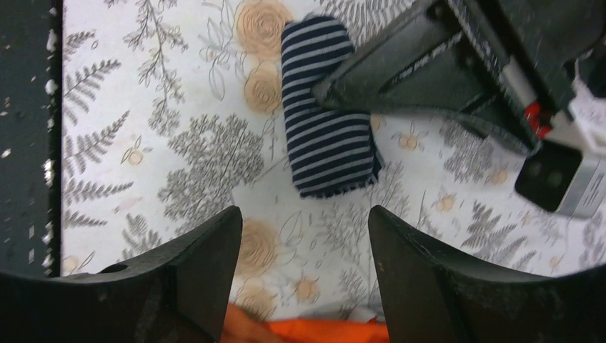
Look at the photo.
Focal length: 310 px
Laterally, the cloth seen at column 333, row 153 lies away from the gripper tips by 0.017 meters to the right.
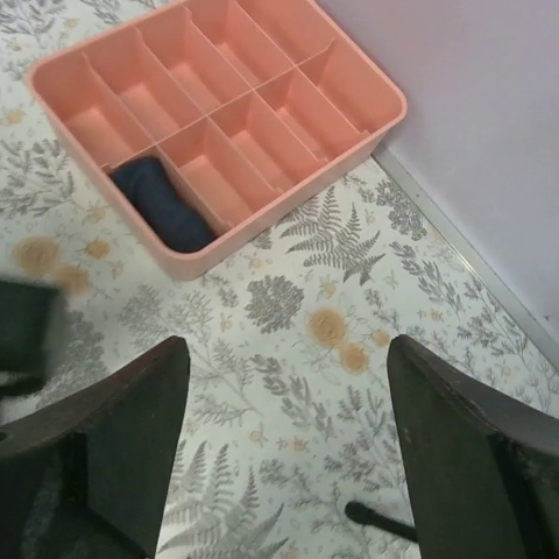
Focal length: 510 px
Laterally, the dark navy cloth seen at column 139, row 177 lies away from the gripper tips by 0.135 meters to the left.
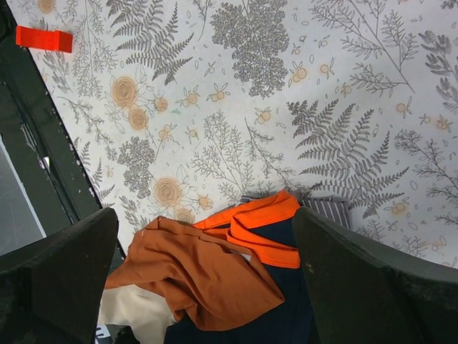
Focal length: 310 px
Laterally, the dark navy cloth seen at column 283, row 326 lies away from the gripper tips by 0.085 meters to the right.
